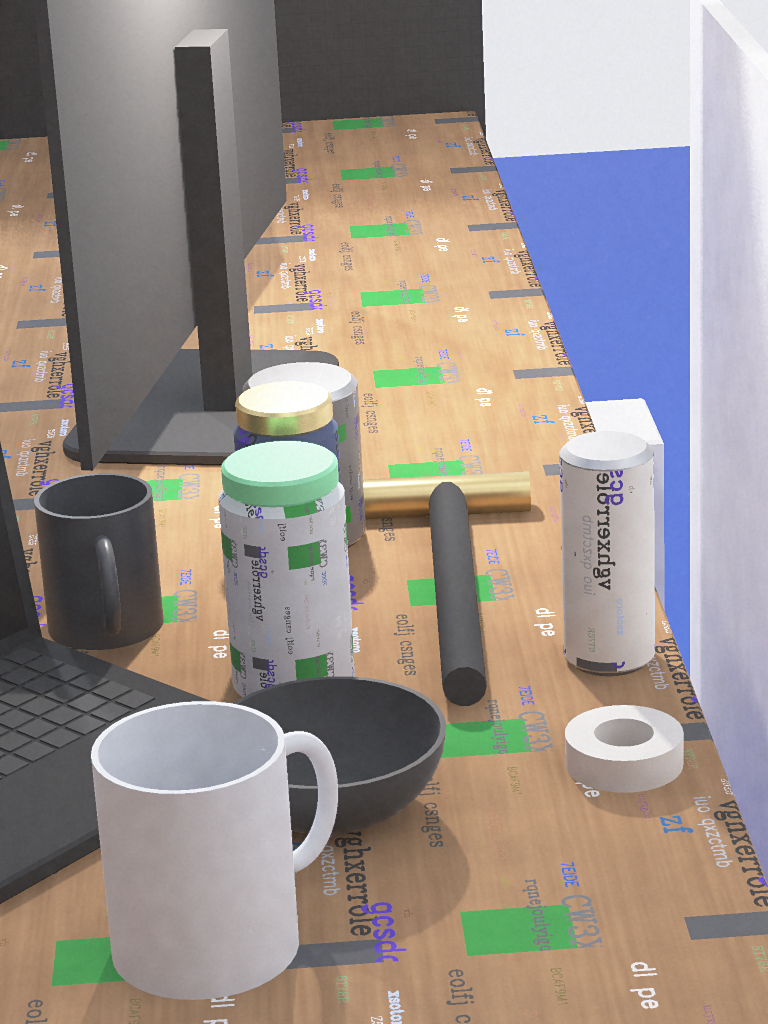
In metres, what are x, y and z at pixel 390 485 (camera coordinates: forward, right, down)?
(1.680, 0.004, -0.018)

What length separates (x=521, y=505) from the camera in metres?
1.680

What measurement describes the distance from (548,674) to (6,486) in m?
0.336

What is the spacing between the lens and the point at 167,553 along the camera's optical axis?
1.656 m

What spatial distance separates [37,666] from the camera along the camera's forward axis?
1.481 m

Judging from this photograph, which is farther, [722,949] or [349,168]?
[349,168]

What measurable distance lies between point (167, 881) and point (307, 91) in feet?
5.377

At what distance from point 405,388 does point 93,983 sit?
80.5 centimetres

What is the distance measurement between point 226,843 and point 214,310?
0.747 metres

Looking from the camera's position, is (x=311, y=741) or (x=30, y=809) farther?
(x=30, y=809)

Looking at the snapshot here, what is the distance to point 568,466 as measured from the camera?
1422 millimetres

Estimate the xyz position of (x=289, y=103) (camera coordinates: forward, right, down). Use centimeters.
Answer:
(268.0, -10.0, -43.1)

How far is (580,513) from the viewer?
1.426 metres

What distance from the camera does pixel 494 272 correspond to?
7.136ft

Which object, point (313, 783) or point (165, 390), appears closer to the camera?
point (313, 783)

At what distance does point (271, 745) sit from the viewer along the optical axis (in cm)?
120.0

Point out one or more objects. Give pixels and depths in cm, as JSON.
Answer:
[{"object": "can", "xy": [608, 552], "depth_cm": 142.9}]

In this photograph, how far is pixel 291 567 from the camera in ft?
4.596
